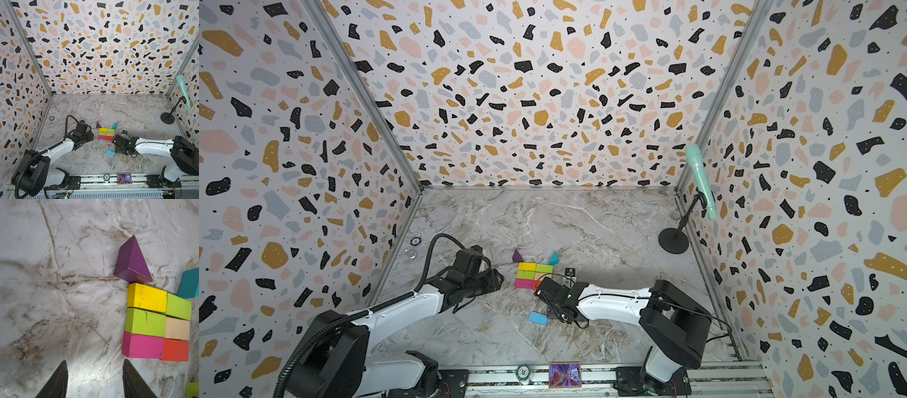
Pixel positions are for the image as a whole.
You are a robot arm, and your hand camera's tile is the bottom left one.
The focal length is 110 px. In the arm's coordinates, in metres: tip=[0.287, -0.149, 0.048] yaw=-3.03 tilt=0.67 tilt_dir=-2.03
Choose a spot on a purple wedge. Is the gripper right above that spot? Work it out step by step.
Purple wedge: pixel (131, 260)
Going straight down, the gripper lands at: (82, 350)
Gap right in the picture ≈ 0.048 m
Gap up in the picture ≈ 0.095 m
Picture right, in the arm's axes = (cos(yaw), sin(yaw)) = (cos(-3.03), sin(-3.03)) = (-0.994, -0.111)
Picture up, in the arm's axes = (-sin(yaw), cos(yaw)) = (0.111, -0.994)
Move = gap right × picture right + gap up × picture up = 0.048 × (-0.994, -0.111) + 0.095 × (0.111, -0.994) = (-0.037, -0.100) m
Target = tip + move = (0.287, -0.149) + (-0.037, -0.100) = (0.250, -0.249) m
Distance to move = √((-0.037)² + (-0.100)²) = 0.107 m
Lined up (within 0.02 m)? 0.107 ≥ 0.02, so no
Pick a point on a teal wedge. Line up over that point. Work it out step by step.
Teal wedge: pixel (194, 283)
Going straight down, the gripper lands at: (82, 350)
Gap right in the picture ≈ 0.179 m
Gap up in the picture ≈ 0.084 m
Picture right, in the arm's axes = (cos(yaw), sin(yaw)) = (cos(-3.03), sin(-3.03)) = (-0.994, -0.111)
Picture up, in the arm's axes = (-sin(yaw), cos(yaw)) = (0.111, -0.994)
Move = gap right × picture right + gap up × picture up = 0.179 × (-0.994, -0.111) + 0.084 × (0.111, -0.994) = (-0.169, -0.103) m
Target = tip + move = (0.287, -0.149) + (-0.169, -0.103) = (0.118, -0.252) m
Distance to move = √((-0.169)² + (-0.103)²) = 0.198 m
Lined up already (within 0.02 m)? 0.198 ≥ 0.02, so no
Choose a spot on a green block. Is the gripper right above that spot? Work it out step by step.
Green block: pixel (156, 322)
Going straight down, the gripper lands at: (82, 350)
Gap right in the picture ≈ 0.103 m
Gap up in the picture ≈ 0.027 m
Picture right, in the arm's axes = (cos(yaw), sin(yaw)) = (cos(-3.03), sin(-3.03)) = (-0.994, -0.111)
Picture up, in the arm's axes = (-sin(yaw), cos(yaw)) = (0.111, -0.994)
Move = gap right × picture right + gap up × picture up = 0.103 × (-0.994, -0.111) + 0.027 × (0.111, -0.994) = (-0.099, -0.038) m
Target = tip + move = (0.287, -0.149) + (-0.099, -0.038) = (0.188, -0.187) m
Distance to move = √((-0.099)² + (-0.038)²) = 0.106 m
Lined up (within 0.02 m)? 0.106 ≥ 0.02, so no
